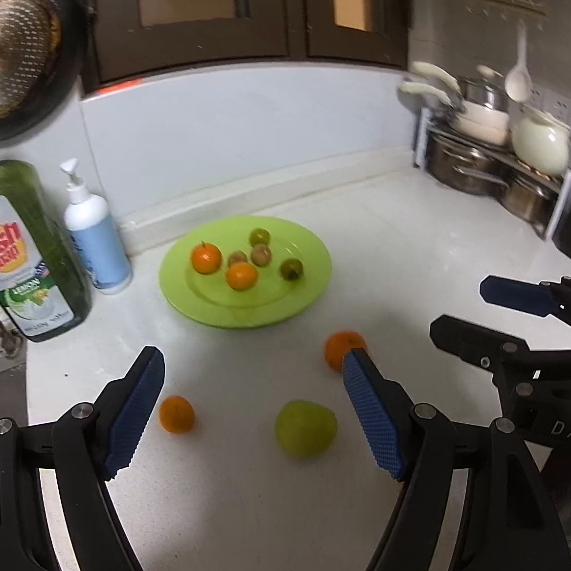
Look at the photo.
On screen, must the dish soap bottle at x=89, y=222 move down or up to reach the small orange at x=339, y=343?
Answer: down
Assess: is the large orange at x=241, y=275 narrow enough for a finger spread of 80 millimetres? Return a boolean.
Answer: True
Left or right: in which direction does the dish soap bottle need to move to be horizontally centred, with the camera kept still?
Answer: right
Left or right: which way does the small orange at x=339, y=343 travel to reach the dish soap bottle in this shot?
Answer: left
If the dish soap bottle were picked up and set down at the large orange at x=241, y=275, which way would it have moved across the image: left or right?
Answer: right
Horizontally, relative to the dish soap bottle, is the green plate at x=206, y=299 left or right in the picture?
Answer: right
